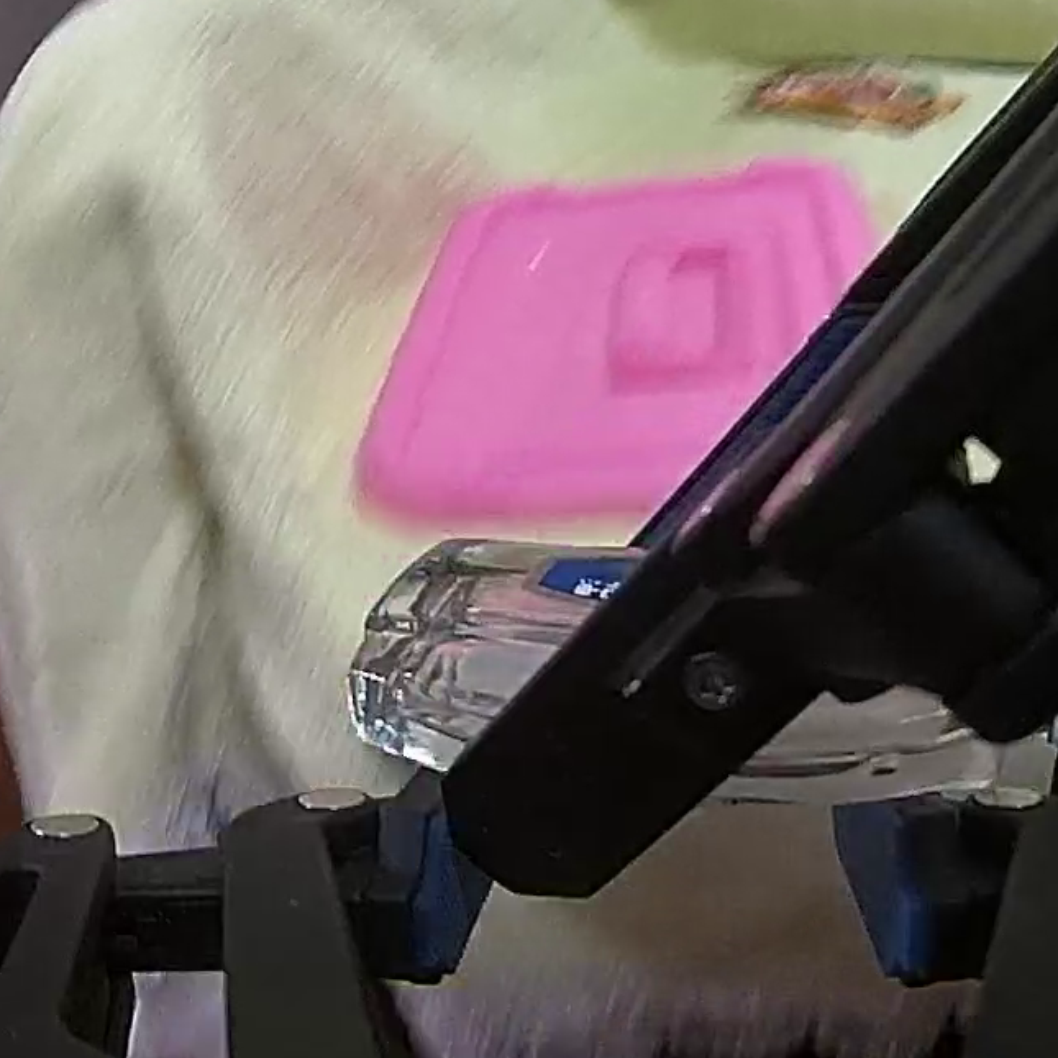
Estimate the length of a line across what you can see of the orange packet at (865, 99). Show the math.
Actual size ≈ 12.4 cm
Edge pixels: (750, 90), (959, 107)
Size in pixels = √((959 − 750)² + (107 − 90)²) = 210 px
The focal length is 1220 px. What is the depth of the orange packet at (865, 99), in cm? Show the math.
Depth = focal length × actual size / size in pixels = 1220 × 12.4 / 210 = 72.0 cm
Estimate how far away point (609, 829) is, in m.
0.101
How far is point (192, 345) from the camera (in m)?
0.327
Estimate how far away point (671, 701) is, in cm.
9.3
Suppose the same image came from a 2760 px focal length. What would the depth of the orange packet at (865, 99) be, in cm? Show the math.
Depth = focal length × actual size / size in pixels = 2760 × 12.4 / 210 = 163.0 cm
